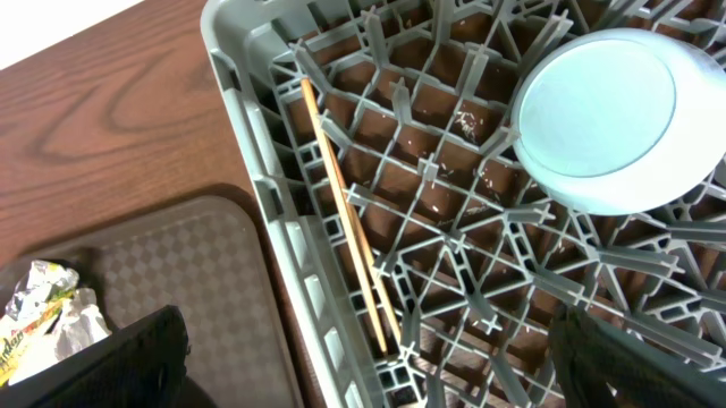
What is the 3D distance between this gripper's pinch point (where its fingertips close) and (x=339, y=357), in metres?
0.176

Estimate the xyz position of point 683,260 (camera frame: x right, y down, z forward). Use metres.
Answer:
(0.245, 0.044, 0.275)

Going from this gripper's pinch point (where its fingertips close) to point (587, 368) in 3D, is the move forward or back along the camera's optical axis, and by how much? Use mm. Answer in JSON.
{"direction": "back", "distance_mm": 20}

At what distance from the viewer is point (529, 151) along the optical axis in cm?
23.6

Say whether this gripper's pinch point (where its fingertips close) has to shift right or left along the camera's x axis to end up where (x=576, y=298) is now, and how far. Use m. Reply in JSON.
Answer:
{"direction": "right", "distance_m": 0.133}

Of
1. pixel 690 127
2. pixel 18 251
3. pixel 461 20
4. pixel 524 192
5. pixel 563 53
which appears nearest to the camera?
pixel 690 127

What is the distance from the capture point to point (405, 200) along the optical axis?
1.051 feet

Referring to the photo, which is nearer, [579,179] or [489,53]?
[579,179]

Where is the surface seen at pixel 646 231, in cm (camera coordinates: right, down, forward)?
(22.2, 2.3, 28.3)

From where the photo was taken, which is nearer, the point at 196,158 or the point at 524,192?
the point at 524,192

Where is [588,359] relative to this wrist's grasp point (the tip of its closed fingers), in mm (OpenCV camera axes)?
(47, -3, -20)

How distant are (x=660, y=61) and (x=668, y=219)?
14.6 cm

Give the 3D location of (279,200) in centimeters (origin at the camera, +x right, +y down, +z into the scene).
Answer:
(-5.6, -0.2, 25.9)

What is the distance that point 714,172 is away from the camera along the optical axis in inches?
10.84

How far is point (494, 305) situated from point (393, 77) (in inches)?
8.34

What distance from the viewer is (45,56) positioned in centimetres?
39.0

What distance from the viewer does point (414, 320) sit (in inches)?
11.44

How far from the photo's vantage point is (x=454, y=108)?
316 millimetres

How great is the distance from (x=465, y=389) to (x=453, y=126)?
0.725 feet

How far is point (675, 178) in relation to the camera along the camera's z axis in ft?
0.663

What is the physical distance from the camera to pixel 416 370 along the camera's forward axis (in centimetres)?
30.2

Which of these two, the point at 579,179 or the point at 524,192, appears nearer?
the point at 579,179

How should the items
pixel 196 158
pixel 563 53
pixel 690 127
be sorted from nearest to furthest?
pixel 690 127 → pixel 563 53 → pixel 196 158

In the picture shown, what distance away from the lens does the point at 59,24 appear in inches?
14.66

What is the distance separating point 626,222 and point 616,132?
0.372 ft

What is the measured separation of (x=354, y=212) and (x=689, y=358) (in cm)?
27.0

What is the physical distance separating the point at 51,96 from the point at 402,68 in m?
0.371
